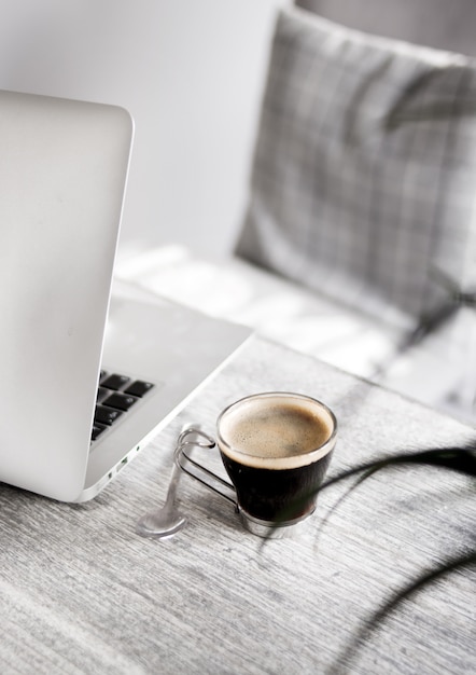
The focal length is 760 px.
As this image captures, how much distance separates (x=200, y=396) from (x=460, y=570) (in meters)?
0.31

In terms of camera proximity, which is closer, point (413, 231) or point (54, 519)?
point (54, 519)

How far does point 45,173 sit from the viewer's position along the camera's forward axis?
0.51m

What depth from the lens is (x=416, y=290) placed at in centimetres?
130

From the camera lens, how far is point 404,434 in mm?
706

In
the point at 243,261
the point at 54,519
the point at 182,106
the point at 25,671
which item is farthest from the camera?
the point at 182,106

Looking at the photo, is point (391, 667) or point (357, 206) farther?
point (357, 206)

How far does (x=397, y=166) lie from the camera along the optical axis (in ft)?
4.11

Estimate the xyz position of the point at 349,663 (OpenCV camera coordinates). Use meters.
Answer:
(0.07, 0.20, 0.47)

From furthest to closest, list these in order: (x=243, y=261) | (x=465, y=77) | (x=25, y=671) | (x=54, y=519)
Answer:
1. (x=243, y=261)
2. (x=465, y=77)
3. (x=54, y=519)
4. (x=25, y=671)

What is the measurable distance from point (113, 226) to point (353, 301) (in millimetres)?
918

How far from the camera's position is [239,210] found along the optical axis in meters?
2.00

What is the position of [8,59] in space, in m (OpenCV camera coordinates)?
(-0.39, -0.47, 1.28)

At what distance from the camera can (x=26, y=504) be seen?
0.59 meters

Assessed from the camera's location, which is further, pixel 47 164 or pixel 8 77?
pixel 8 77

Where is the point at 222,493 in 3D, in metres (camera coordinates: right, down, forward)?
(-0.01, 0.12, 0.61)

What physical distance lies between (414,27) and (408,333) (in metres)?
0.58

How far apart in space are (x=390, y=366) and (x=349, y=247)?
0.88ft

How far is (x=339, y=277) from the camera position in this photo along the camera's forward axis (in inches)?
55.1

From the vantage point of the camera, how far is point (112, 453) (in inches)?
23.7

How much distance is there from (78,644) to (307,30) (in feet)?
3.84

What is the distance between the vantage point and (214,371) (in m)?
0.74

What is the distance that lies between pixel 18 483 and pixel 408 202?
88 centimetres
